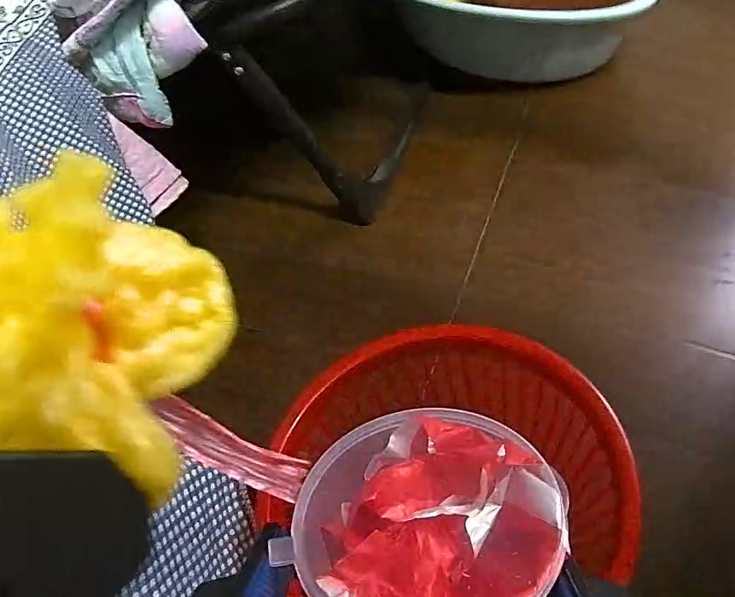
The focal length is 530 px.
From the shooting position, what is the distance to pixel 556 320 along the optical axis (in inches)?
18.94

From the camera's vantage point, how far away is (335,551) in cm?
9.8

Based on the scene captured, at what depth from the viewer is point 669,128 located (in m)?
0.58

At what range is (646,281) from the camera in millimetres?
476

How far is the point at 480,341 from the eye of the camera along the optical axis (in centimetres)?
29.4

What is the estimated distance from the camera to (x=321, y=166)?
0.54 metres

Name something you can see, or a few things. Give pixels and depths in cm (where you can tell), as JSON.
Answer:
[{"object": "pink plastic strip", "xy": [231, 449]}, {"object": "basket", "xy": [590, 409], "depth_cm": 25.5}, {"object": "clear round plastic container", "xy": [430, 524]}, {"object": "net", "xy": [61, 326]}]

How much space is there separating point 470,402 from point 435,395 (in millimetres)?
23

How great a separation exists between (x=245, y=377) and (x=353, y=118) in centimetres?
39.3

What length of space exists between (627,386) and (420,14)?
0.51 meters

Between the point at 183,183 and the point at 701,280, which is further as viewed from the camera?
the point at 183,183

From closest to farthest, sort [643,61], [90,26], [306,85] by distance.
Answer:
[90,26]
[643,61]
[306,85]

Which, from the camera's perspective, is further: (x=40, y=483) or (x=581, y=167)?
(x=581, y=167)

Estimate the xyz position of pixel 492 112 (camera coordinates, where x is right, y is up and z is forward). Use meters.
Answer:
(0.158, 0.252, 0.656)

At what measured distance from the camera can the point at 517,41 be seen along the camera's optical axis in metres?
0.57

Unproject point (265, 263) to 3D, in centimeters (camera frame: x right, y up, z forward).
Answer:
(-12.1, 4.4, 61.8)

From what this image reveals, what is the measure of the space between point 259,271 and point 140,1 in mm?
341

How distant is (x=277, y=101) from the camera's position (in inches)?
18.62
